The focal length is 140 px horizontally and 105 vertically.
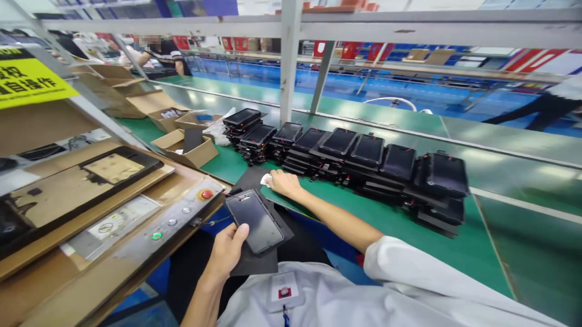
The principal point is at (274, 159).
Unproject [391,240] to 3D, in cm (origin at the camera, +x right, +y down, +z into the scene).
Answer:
(23.4, 21.5, 28.6)

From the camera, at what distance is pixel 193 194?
445 mm

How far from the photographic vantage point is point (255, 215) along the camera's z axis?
31.3cm

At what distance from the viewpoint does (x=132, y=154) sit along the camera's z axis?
463 millimetres

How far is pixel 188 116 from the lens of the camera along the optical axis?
0.77 meters

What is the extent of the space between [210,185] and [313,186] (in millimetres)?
384

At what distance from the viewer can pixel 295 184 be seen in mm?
472

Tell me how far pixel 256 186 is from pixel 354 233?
0.34 metres

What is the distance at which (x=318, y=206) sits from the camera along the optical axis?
0.39 meters

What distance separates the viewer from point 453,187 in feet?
1.14

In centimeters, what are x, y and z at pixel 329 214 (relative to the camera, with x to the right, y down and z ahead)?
(14.1, 18.9, 36.7)

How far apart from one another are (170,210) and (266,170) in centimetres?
36.8

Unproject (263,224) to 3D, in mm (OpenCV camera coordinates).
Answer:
(-25, 184, 304)

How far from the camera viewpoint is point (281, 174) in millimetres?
506

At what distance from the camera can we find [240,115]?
585mm
